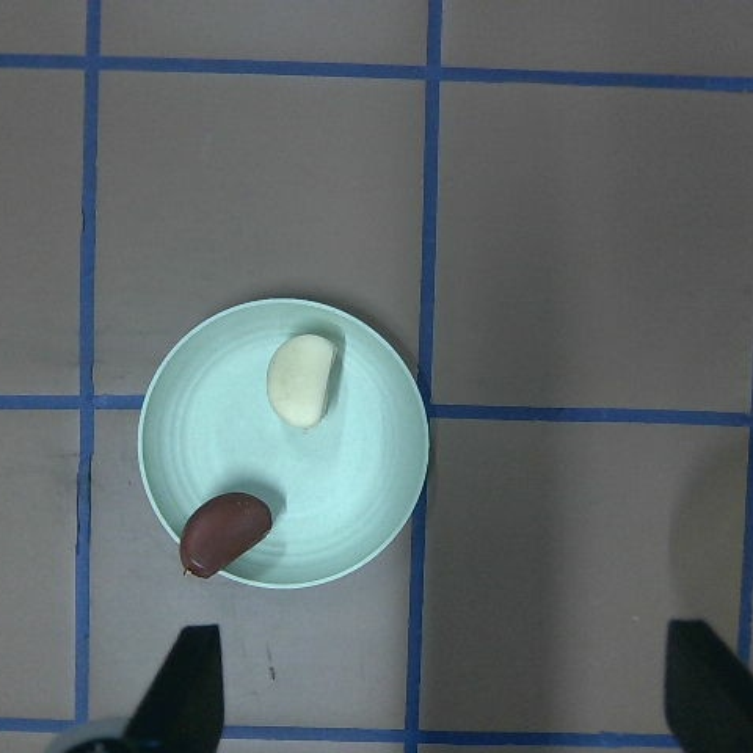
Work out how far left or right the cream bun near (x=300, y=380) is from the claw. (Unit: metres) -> 0.07 metres left
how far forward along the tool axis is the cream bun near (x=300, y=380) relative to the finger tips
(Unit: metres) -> 0.33 metres
